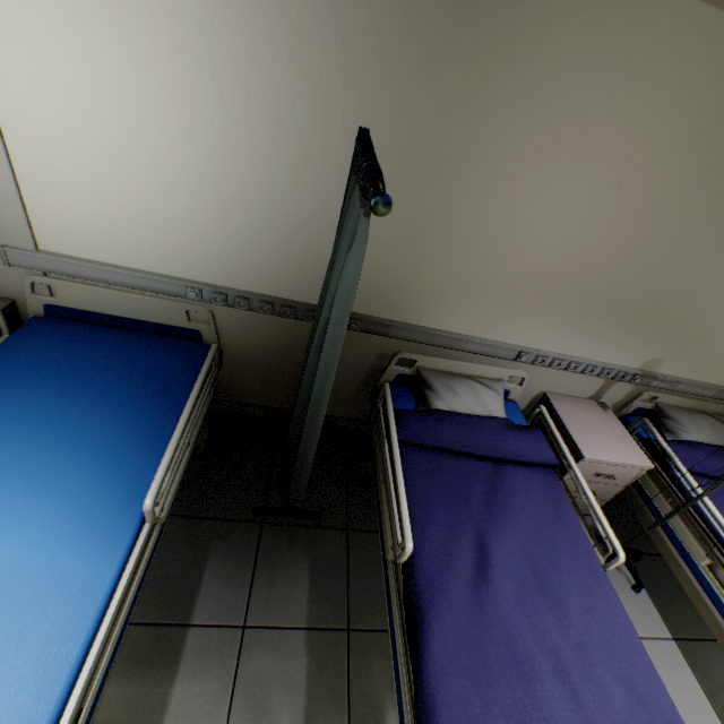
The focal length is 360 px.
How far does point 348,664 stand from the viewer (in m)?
1.69

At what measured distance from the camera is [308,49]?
1386 mm

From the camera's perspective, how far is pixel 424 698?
47.2 inches

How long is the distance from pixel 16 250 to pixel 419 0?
2111 mm

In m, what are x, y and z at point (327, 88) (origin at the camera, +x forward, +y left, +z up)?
(1.46, 0.14, 1.11)

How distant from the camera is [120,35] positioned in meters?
1.34

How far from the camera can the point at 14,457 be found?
4.77 ft

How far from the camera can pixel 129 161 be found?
63.0 inches

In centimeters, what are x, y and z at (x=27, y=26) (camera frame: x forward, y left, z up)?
(132, 121, 122)

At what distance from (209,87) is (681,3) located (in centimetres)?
182

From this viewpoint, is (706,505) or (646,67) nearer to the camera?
(646,67)

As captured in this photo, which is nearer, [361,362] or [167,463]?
[167,463]

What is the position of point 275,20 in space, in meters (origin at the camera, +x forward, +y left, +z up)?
(1.33, 0.32, 1.26)

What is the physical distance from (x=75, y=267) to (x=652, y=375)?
359cm

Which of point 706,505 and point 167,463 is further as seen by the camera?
point 706,505

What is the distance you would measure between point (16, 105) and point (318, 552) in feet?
8.09

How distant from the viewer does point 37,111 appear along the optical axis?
1475mm

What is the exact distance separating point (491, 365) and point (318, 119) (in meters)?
1.67

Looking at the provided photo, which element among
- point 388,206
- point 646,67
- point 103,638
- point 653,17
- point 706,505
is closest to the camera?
point 388,206

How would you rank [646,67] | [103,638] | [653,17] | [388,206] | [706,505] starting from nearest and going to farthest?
[388,206]
[103,638]
[653,17]
[646,67]
[706,505]

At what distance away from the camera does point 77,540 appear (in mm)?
1305

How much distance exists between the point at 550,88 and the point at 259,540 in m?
2.56

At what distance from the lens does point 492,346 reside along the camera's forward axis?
7.52ft
